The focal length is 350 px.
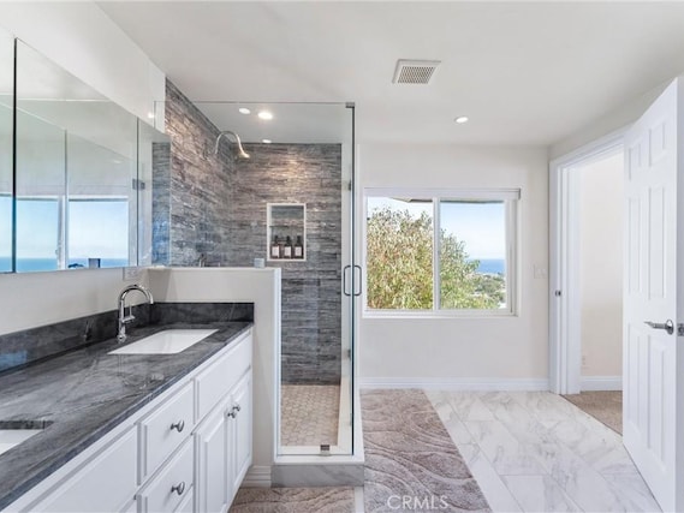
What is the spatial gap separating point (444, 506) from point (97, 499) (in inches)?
66.1

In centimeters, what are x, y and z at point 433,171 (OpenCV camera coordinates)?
(92, -85, 350)

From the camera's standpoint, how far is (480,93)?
236 cm

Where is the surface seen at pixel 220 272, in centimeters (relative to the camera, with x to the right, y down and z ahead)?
(-71, 9, 210)

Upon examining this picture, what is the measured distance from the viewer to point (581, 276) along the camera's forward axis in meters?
3.38

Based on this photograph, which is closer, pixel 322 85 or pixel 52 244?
pixel 52 244

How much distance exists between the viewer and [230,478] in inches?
66.8

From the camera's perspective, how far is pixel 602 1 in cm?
147

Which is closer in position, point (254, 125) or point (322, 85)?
point (322, 85)

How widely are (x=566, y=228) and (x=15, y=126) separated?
3.78m

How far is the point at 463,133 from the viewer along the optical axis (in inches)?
125

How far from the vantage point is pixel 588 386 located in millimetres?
3382

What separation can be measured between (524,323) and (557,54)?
8.02ft

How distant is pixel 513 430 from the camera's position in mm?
2615

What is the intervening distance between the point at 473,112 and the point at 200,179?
211 cm

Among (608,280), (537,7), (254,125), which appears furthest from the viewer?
(608,280)

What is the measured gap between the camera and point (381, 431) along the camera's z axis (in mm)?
2618

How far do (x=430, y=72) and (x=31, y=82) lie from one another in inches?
73.0

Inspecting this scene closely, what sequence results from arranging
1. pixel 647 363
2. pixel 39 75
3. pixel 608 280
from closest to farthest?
1. pixel 39 75
2. pixel 647 363
3. pixel 608 280

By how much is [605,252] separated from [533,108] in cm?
179

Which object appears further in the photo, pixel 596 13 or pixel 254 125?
pixel 254 125

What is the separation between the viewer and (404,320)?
11.4ft

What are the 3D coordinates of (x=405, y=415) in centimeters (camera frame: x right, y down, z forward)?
(53, 130, 288)
